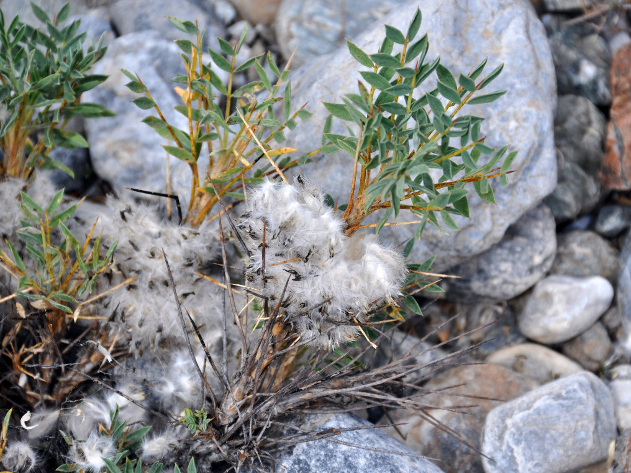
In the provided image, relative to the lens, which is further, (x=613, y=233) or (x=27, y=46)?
(x=613, y=233)

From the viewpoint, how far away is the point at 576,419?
73.9 inches

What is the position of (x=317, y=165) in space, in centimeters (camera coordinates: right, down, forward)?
(1, -27, 206)

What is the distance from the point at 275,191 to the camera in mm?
1457

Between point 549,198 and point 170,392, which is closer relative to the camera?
point 170,392

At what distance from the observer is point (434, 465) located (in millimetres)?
1725

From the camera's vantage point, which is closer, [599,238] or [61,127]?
[61,127]

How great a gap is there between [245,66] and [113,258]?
0.77 meters

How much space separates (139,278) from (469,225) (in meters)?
1.23

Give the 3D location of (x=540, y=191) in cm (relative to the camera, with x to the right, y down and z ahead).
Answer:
(90, -18, 214)

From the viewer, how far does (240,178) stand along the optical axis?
1864mm

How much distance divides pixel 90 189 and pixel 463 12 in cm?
177

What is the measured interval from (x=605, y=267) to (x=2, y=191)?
8.06 feet

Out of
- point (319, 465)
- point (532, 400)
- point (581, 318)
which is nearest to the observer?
point (319, 465)

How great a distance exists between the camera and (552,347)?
2397 millimetres

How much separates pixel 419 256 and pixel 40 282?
1.31 m

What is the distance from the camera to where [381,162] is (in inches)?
54.9

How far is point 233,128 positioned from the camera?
2059 millimetres

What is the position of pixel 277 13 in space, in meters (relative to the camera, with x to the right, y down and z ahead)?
(-0.19, -1.14, 2.76)

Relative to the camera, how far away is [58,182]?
234 centimetres

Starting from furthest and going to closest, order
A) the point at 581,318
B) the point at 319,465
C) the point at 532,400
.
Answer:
the point at 581,318 > the point at 532,400 > the point at 319,465

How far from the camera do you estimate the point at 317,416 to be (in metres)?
1.73

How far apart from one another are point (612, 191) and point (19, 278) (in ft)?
8.19
